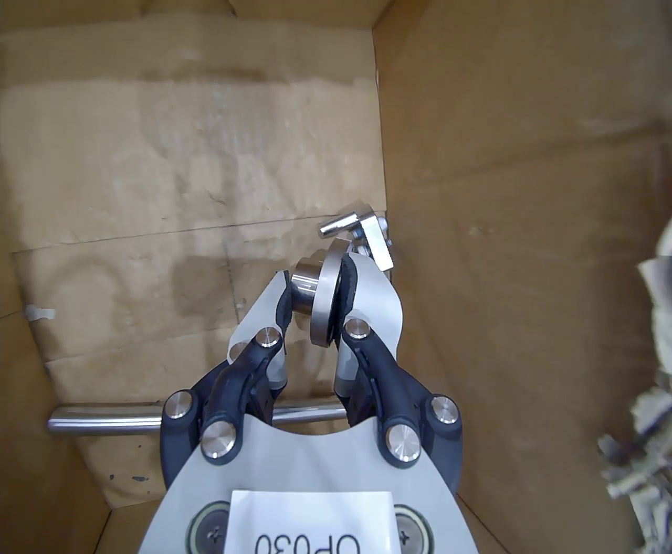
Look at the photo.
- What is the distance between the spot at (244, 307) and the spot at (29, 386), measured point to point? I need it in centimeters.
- About 34.6 centimetres.
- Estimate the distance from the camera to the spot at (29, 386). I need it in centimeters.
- About 37.7 centimetres.
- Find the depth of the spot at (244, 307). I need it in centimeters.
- About 47.9 centimetres.
